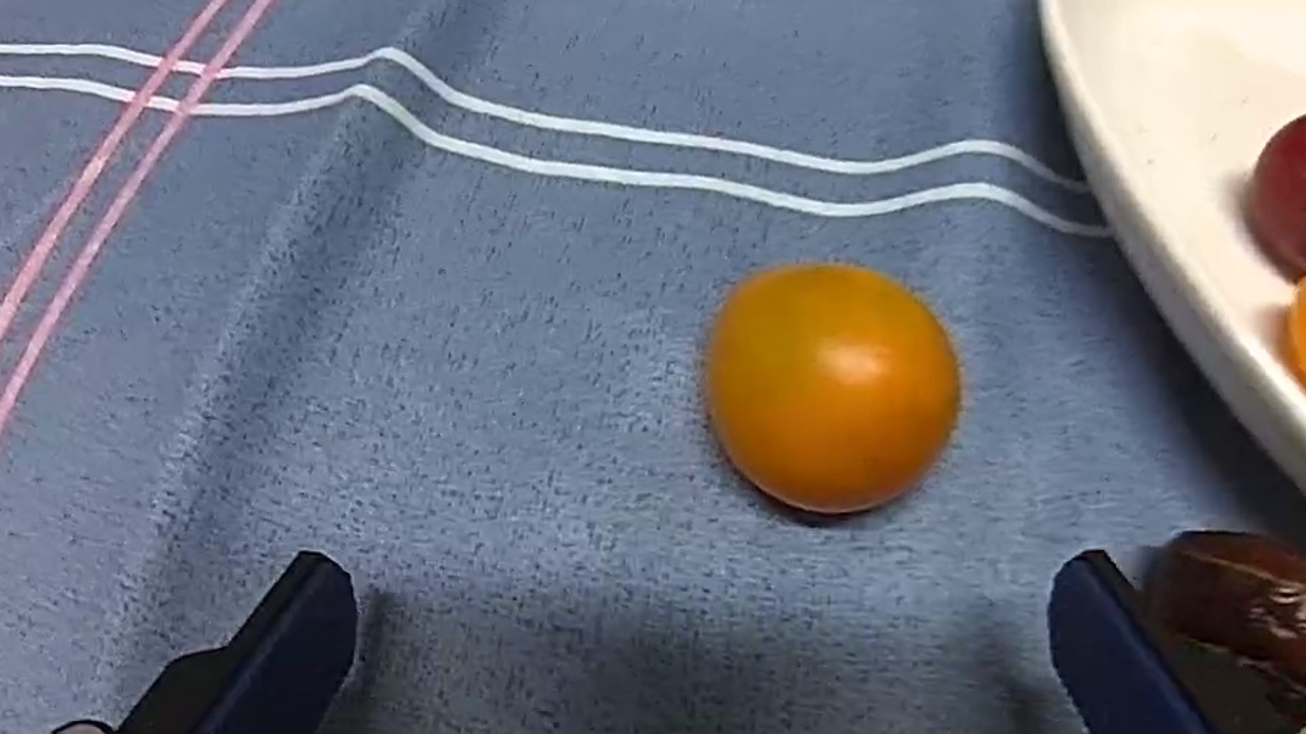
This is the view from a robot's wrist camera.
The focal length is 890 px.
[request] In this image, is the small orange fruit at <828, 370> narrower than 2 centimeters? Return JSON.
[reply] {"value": false}
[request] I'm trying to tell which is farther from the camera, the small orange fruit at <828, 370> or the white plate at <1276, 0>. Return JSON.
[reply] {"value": "white plate"}
